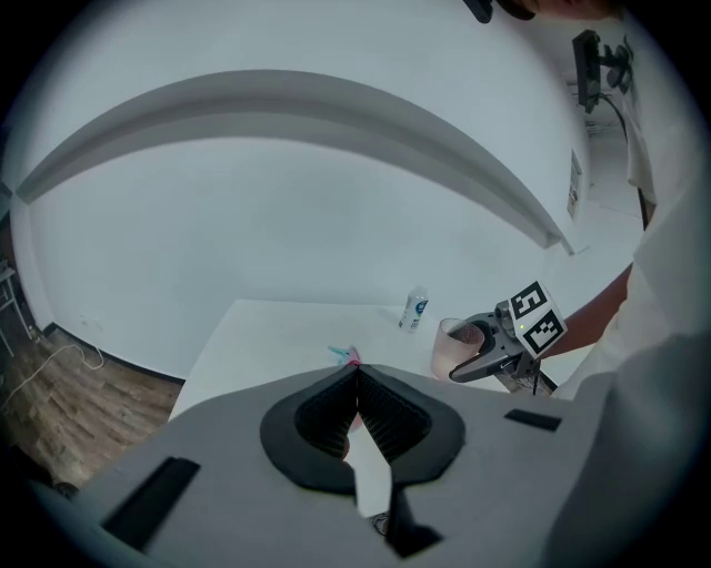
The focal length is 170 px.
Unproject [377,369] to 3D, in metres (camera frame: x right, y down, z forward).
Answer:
(0.013, 0.054, 0.099)

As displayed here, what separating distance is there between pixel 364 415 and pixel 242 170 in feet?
2.268

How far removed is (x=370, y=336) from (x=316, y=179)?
0.550m

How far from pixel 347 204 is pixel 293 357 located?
20.15 inches

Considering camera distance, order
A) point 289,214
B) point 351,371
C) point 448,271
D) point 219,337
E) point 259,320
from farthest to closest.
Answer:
1. point 448,271
2. point 289,214
3. point 259,320
4. point 219,337
5. point 351,371

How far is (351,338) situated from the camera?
0.487m

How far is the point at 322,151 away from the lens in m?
0.468

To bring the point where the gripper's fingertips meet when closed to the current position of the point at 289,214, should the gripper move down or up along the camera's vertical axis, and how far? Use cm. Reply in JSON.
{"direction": "up", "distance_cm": 29.4}

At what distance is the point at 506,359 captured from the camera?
0.616 ft

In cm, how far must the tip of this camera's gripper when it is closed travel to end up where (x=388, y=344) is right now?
41.4

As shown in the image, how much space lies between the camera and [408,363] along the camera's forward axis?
0.432m

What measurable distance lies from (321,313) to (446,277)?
628mm

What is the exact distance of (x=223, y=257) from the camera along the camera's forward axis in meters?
0.521

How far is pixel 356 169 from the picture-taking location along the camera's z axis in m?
0.516

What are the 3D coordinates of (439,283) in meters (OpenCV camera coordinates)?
(0.414, -0.007, 0.793)

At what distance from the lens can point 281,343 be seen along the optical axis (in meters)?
0.412

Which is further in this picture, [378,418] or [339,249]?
[339,249]

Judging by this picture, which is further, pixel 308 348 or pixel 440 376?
pixel 308 348

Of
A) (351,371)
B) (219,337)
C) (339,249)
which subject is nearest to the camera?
(351,371)

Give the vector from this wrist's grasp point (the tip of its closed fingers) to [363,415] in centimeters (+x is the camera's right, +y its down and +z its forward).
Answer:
(-0.3, 3.5, -1.3)

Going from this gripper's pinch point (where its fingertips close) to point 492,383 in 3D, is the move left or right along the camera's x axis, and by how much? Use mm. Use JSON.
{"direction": "right", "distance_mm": 402}

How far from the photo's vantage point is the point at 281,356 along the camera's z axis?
0.373 m

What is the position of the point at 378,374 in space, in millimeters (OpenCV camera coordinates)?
(13, 55, 95)

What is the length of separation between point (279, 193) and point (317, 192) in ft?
0.418

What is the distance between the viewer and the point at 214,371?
28.0 cm

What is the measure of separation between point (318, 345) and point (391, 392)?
39.7 cm

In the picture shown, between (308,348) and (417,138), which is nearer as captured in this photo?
(308,348)
